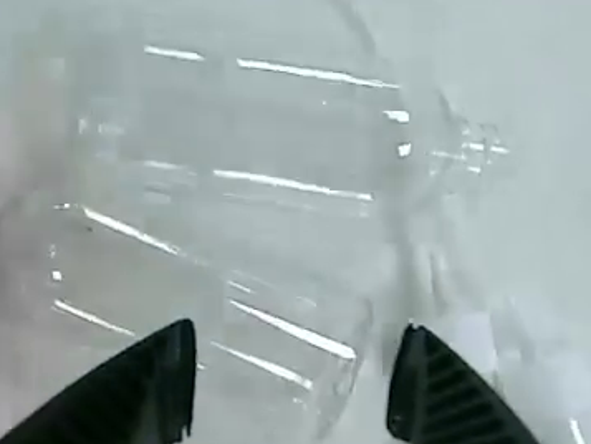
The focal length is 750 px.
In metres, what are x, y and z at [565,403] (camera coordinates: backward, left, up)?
(-0.221, -0.076, -0.051)

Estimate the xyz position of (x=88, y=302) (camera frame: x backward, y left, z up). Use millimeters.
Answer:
(-208, 59, -23)

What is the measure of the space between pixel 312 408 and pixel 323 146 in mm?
75

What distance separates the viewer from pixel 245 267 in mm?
214

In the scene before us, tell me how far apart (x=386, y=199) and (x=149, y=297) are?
0.241ft

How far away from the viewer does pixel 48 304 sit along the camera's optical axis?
20.7cm

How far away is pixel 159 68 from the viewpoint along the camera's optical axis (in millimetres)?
217

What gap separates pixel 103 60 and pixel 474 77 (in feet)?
0.35

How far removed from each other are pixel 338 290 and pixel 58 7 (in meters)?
0.12

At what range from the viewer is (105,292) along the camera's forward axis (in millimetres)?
209

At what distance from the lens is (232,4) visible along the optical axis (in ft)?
0.73

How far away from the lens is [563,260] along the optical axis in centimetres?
22.5

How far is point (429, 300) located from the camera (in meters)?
0.22

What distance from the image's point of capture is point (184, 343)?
13.3 cm

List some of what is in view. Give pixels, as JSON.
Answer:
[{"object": "clear bottles", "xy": [240, 204]}]
